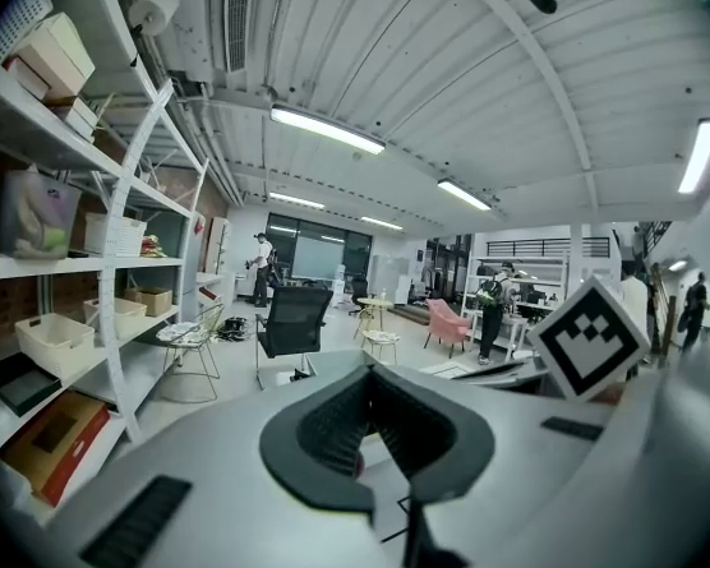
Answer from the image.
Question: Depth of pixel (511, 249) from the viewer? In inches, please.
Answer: 209.3 inches

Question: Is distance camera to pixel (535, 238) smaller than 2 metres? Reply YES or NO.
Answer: NO

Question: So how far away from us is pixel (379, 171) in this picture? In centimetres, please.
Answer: 295.7 centimetres

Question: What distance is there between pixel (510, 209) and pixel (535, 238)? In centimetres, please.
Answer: 335.5 centimetres

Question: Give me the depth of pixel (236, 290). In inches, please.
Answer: 188.4 inches

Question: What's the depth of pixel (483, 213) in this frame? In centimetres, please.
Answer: 370.6 centimetres

